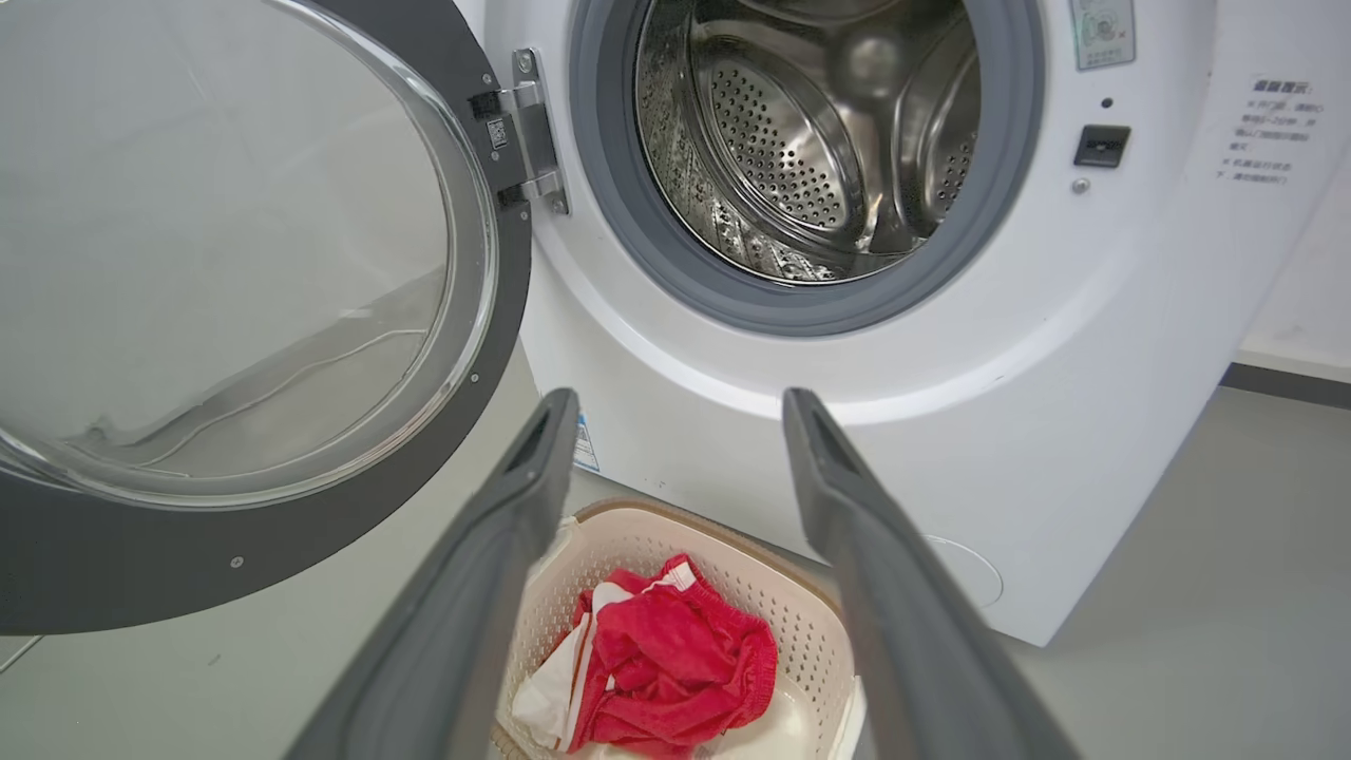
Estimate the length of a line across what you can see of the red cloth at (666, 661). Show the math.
Real size ≈ 16.6 cm
Edge pixels: (593, 646), (773, 684)
Size in pixels = √((773 − 593)² + (684 − 646)²) = 184 px
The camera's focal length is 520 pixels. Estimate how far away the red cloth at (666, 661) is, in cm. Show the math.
Depth = focal length × real size / size in pixels = 520 × 16.6 / 184 = 46.9 cm
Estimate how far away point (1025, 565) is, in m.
0.45
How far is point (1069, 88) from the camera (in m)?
0.27
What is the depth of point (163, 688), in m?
0.58
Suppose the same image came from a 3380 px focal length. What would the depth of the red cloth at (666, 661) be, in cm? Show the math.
Depth = focal length × real size / size in pixels = 3380 × 16.6 / 184 = 304.9 cm
